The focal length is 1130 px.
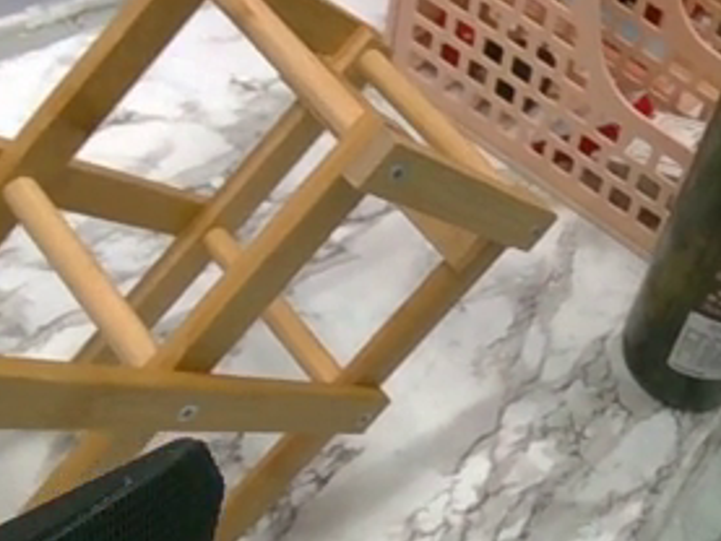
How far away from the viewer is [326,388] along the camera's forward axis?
44.2 cm

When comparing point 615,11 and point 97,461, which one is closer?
point 97,461

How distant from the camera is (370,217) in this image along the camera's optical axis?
0.651 m

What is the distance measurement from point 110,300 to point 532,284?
287 millimetres

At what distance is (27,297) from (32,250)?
31mm

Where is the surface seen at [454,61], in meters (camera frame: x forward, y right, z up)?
(0.693, 0.059, 0.127)

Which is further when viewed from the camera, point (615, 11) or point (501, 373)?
point (615, 11)

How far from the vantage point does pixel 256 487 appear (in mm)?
479

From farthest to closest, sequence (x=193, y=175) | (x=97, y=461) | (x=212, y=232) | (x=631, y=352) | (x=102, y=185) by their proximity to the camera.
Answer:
(x=193, y=175), (x=631, y=352), (x=212, y=232), (x=102, y=185), (x=97, y=461)

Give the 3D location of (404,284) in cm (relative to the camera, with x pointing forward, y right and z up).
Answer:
(62.2, 2.6, -0.8)

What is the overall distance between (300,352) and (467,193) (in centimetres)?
12.4

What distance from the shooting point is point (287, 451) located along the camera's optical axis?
47.8cm

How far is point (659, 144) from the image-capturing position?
59.3cm

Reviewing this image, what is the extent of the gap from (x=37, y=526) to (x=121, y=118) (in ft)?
1.935

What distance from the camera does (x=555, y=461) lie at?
55.7 centimetres

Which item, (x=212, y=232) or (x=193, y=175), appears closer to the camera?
(x=212, y=232)

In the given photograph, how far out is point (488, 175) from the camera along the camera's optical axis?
40.7cm

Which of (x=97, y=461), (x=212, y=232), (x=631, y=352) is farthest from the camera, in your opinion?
(x=631, y=352)

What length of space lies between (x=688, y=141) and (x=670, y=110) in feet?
0.145

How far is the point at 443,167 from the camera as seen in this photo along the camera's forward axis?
373 millimetres

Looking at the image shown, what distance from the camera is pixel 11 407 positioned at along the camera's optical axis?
328 millimetres

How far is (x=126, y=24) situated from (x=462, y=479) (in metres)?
0.262

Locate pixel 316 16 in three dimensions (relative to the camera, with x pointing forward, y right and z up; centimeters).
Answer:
(47.5, -1.5, 10.3)
